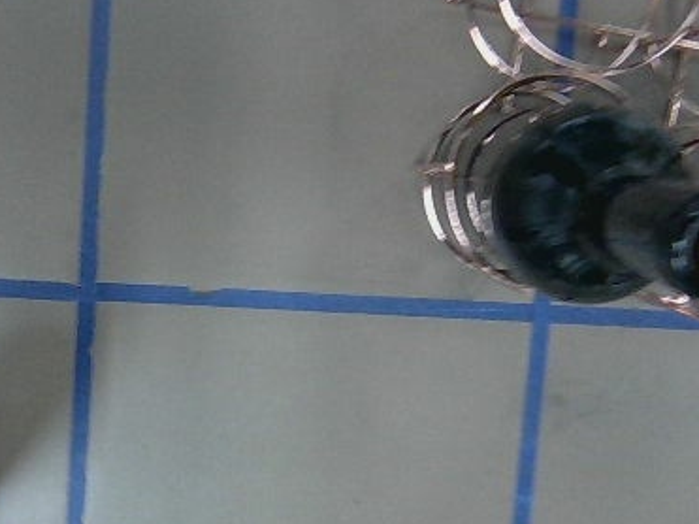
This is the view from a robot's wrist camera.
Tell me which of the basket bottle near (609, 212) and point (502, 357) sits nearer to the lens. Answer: The basket bottle near (609, 212)
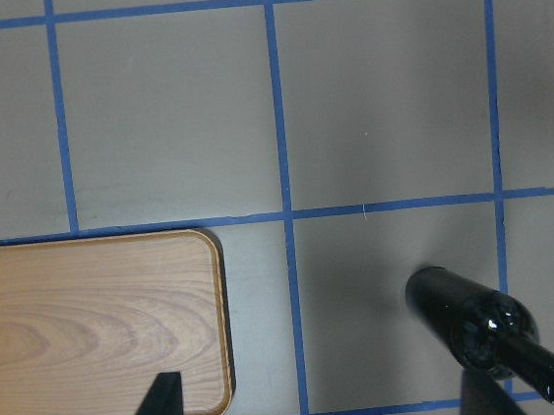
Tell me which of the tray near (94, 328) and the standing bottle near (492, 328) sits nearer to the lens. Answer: The standing bottle
